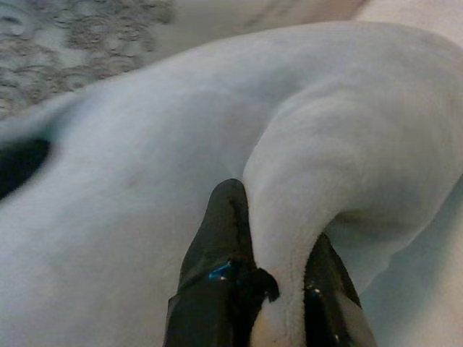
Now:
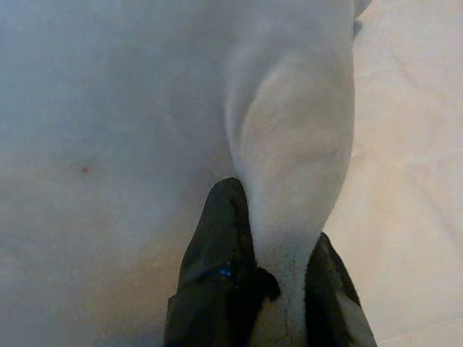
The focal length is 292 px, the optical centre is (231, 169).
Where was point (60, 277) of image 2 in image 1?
out of view
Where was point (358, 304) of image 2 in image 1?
on the gripper
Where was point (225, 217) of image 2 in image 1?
on the gripper
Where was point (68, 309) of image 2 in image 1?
out of view
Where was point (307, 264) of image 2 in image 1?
on the gripper
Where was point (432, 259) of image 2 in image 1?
out of view
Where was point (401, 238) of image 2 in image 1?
out of view
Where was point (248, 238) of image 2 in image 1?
on the gripper
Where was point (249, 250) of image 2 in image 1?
on the gripper
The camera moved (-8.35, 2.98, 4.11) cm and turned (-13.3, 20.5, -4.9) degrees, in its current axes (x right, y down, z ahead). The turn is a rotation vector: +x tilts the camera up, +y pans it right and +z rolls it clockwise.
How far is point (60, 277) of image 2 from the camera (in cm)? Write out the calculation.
Same point in image 1: out of view, so can't triangulate
Depth ≈ 8.8 cm
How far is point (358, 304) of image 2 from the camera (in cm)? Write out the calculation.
Same point in image 1: it moves with the camera, so can't triangulate
Depth ≈ 6.2 cm
